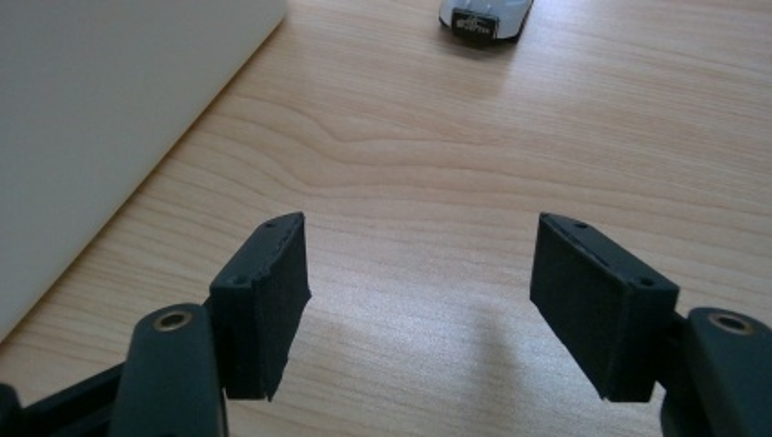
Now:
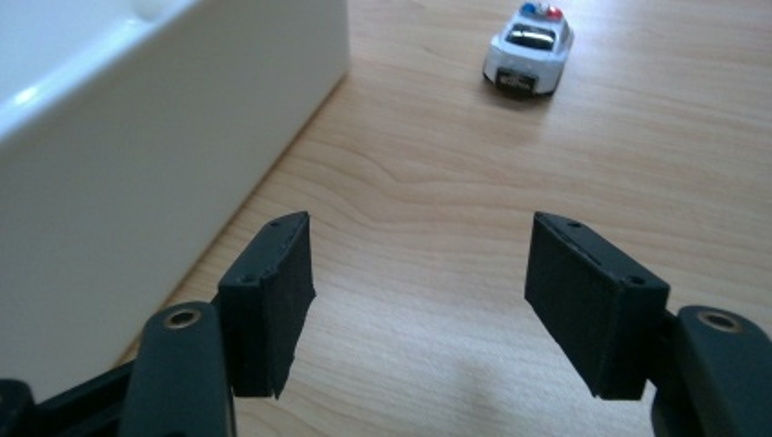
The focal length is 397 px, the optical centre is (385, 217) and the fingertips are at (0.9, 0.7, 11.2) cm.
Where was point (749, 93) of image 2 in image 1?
[728, 40]
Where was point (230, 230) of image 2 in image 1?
[138, 199]
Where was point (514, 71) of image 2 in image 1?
[471, 13]
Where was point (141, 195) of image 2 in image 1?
out of view
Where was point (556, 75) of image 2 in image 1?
[519, 18]
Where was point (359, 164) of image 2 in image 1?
[294, 122]
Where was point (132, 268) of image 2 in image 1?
out of view
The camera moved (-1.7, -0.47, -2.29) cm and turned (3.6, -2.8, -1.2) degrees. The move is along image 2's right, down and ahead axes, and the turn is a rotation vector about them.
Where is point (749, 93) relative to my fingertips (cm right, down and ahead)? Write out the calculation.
Same point in image 1: (728, 40)
Lens distortion: small
Corrected for the turn = (728, 40) rotated by (-3.6, 2.8, 1.2) degrees = (757, 69)
Disparity in y = 69 - 93 = -24 px
Pixels from centre = 69 - 217 = -148 px
Depth = (focal length × move down - pixels from centre × move ahead) / disparity = (397 × (-0.47) - (-148) × (-2.29)) / (-24) = (-186.59 - 338.92) / (-24) = -525.51 / (-24) = 21.9 cm
Right of the camera = (x - centre x) × depth / focal length = (749 - 385) × 21.9 / 397 = 20.1 cm
Down from the camera = (y - centre y) × depth / focal length = (93 - 217) × 21.9 / 397 = -6.8 cm
From the fingertips = (right, down, depth) - fingertips = (20.1, -6.8, 21.9) - (0.9, 0.7, 11.2) = (19.2, -7.5, 10.7) cm
Is that point where the fingertips would close? no
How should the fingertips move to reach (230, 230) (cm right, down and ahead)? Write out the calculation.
Same point in image 1: (138, 199)
Lens distortion: small
Corrected for the turn = (138, 199) rotated by (-3.6, 2.8, 1.2) degrees = (165, 219)
Disparity in x = 165 - 230 = -65 px
Pixels from centre = 165 - 385 = -220 px
Depth = (focal length × move right - pixels from centre × move ahead) / disparity = (397 × (-1.7) - (-220) × (-2.29)) / (-65) = (-674.9 - 503.8) / (-65) = -1178.7 / (-65) = 18.1 cm
Right of the camera = (x - centre x) × depth / focal length = (230 - 385) × 18.1 / 397 = -7.1 cm
Down from the camera = (y - centre y) × depth / focal length = (230 - 217) × 18.1 / 397 = 0.6 cm
From the fingertips = (right, down, depth) - fingertips = (-7.1, 0.6, 18.1) - (0.9, 0.7, 11.2) = (-8.0, -0.1, 6.9) cm
Is that point where the fingertips would close? no
